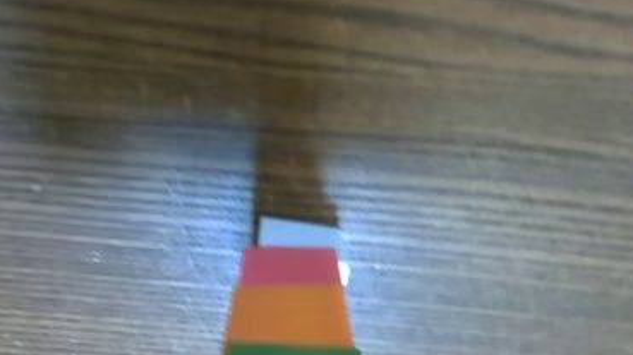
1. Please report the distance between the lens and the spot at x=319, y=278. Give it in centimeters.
About 13.2cm.
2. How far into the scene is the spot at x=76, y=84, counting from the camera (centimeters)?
Roughly 16.3cm from the viewpoint.
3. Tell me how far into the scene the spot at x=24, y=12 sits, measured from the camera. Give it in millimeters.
It's roughly 157mm from the lens.
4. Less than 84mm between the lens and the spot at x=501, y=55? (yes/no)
No
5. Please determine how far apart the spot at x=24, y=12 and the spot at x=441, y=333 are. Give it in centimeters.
Around 16.6cm.
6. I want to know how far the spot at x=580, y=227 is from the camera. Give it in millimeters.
Maybe 186mm.
